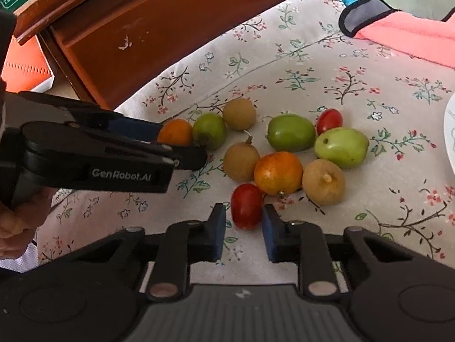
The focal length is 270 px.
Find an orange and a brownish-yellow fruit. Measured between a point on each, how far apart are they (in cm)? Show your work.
Orange: pixel (277, 172), depth ≈ 16.6 cm
Brownish-yellow fruit: pixel (323, 178), depth ≈ 15.4 cm
Offset across the image ≈ 2.6 cm
Depth offset = 16.6 − 15.4 = 1.2 cm
Straight-line distance = √(offset across the image² + depth offset²) = √(2.6² + 1.2²) = 2.9 cm
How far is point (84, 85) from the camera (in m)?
0.268
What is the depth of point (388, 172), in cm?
16.7
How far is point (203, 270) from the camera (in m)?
0.161
